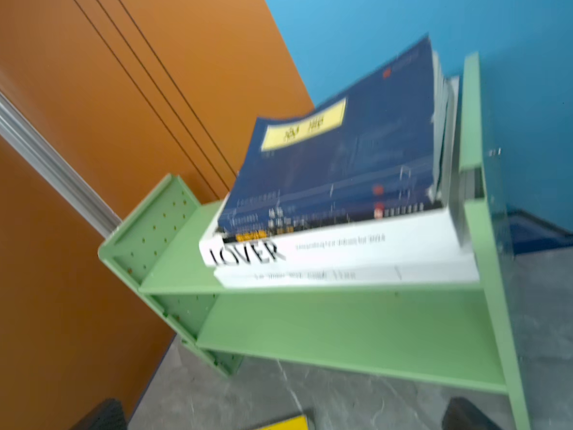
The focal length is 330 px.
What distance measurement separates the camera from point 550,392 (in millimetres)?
392

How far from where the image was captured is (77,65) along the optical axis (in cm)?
58.8

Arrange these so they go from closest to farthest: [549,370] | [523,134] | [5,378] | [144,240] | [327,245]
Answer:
1. [327,245]
2. [549,370]
3. [523,134]
4. [144,240]
5. [5,378]

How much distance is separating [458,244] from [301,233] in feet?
0.401

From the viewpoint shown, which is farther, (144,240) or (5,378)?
(5,378)

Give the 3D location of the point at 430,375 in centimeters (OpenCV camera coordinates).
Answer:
(15.7, 16.5, 35.3)

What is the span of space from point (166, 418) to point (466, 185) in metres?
0.720

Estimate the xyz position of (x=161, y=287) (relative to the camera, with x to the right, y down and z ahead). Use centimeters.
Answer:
(-18.8, 10.2, 48.4)

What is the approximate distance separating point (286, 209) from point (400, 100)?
0.382ft

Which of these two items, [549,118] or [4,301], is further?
[4,301]

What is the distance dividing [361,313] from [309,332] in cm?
8.1

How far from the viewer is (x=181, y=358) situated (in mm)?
782

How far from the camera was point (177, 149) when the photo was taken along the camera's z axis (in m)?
0.642

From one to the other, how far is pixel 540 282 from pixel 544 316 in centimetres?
5.7

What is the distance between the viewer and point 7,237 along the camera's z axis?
0.662 m

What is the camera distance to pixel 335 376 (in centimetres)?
54.6

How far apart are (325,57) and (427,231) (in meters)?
0.318

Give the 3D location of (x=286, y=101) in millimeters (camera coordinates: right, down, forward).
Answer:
(0, -165, 517)

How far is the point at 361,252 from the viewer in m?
0.270

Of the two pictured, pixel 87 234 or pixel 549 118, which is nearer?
pixel 549 118

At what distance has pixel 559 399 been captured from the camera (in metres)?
0.383

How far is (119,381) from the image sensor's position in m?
0.780

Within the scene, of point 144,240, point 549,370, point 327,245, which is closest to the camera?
point 327,245
